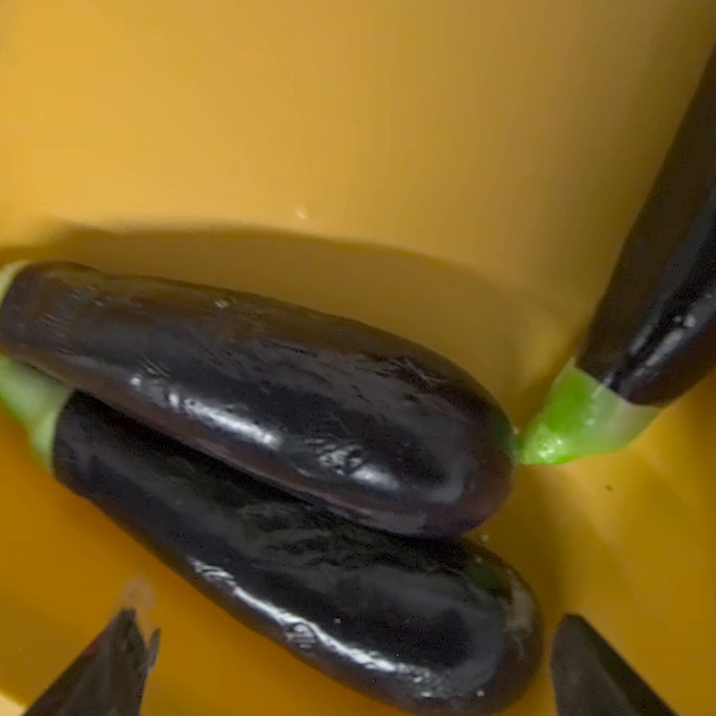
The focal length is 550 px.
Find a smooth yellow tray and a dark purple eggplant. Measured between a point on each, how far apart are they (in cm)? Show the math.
Smooth yellow tray: pixel (320, 71), depth ≈ 14.2 cm
Dark purple eggplant: pixel (412, 617), depth ≈ 12.5 cm
Difference across the image ≈ 12.5 cm
Depth difference = 14.2 − 12.5 = 1.7 cm
Total distance = √(difference across the image² + depth difference²) = √(12.5² + 1.7²) = 12.6 cm
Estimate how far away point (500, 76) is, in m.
0.14
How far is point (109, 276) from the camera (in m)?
0.14
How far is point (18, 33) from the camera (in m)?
0.15
